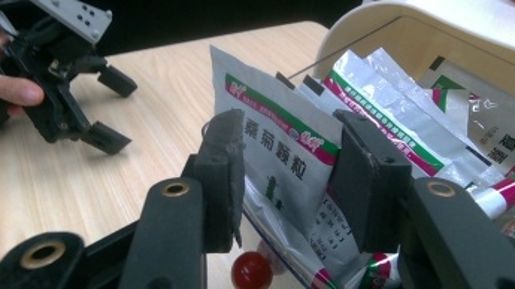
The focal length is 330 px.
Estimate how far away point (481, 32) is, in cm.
12.1
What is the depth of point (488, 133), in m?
0.17
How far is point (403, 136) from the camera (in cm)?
12.1
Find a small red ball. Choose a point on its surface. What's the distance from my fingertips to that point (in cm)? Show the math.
Where the fingertips would meet: pixel (283, 131), depth ~ 11.2 cm
Small red ball: pixel (253, 274), depth ~ 12.8 cm
Forward = object depth - fingertip depth = 12.8 - 11.2 = 1.6 cm
Right of the fingertips ~ -1.1 cm
Down from the fingertips ~ 5.8 cm
Total distance = sqrt(forward**2 + right**2 + down**2) = sqrt(1.6**2 + (-1.1)**2 + 5.8**2) = 6.1 cm
